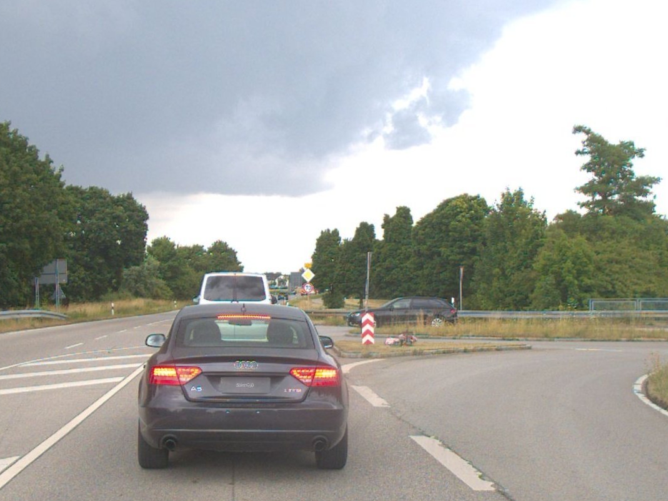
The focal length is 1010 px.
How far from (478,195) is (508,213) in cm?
933

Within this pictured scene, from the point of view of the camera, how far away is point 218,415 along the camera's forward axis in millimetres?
7569

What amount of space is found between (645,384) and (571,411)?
212 inches

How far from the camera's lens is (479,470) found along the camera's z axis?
347 inches

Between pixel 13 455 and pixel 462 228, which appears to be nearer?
pixel 13 455

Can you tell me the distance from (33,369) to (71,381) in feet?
10.0

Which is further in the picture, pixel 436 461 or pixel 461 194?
pixel 461 194

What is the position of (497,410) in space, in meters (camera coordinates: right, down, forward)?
(2.18, 2.05, 13.61)

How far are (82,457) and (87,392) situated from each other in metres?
6.09

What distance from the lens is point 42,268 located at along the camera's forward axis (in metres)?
52.5

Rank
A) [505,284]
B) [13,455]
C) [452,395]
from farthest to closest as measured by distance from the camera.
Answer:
[505,284] → [452,395] → [13,455]

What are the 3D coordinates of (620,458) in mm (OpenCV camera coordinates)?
(2753, 1915, 9861)

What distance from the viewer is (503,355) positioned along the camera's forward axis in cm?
2626

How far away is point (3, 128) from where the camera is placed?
2130 inches

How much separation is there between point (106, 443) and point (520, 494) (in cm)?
440

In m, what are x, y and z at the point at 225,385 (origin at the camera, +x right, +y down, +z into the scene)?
(-0.83, 0.99, 7.73)

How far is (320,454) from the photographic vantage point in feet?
26.6

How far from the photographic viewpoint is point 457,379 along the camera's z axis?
18.4 meters

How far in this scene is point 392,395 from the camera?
1549 cm

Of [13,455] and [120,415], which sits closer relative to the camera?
[13,455]

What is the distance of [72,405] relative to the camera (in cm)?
1351

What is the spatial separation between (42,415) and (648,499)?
7.50m

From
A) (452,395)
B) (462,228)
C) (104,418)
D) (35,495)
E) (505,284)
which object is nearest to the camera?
(35,495)
